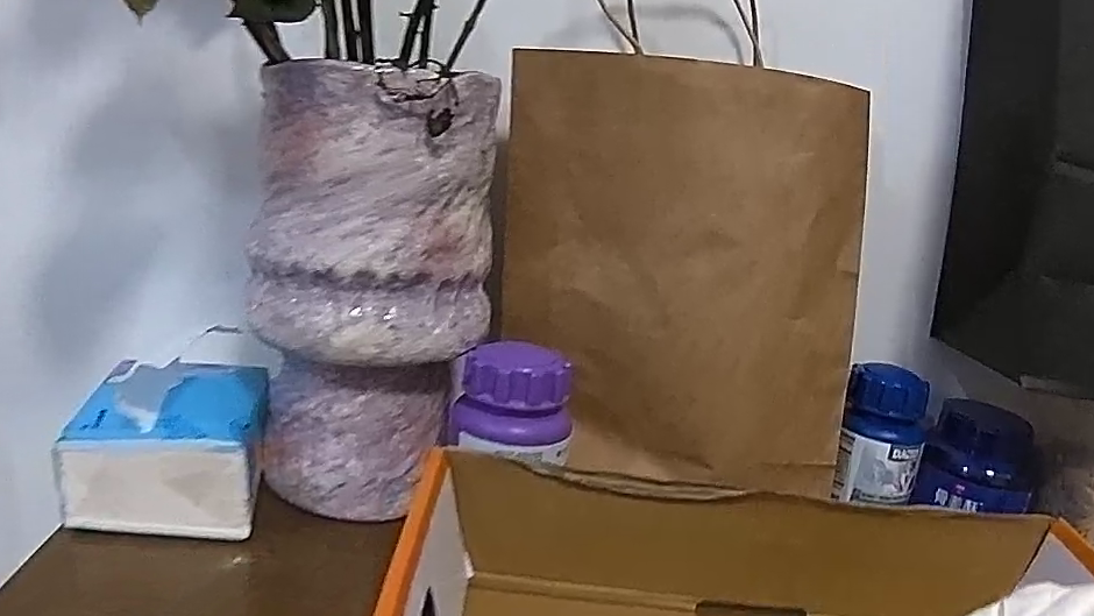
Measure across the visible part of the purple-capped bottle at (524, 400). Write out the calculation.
Real span ≈ 5.3 cm
Edges: (462, 389), (567, 409)
Apparent span = √((567 − 462)² + (409 − 389)²) = 107 px
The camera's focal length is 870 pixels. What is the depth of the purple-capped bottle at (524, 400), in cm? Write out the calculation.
Depth = focal length × real span ÷ apparent span = 870 × 5.3 ÷ 107 = 43.1 cm
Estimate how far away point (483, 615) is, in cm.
38.8
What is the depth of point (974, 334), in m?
0.457
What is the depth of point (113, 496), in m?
0.416
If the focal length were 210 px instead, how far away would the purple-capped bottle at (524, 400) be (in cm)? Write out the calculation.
Depth = focal length × real span ÷ apparent span = 210 × 5.3 ÷ 107 = 10.4 cm
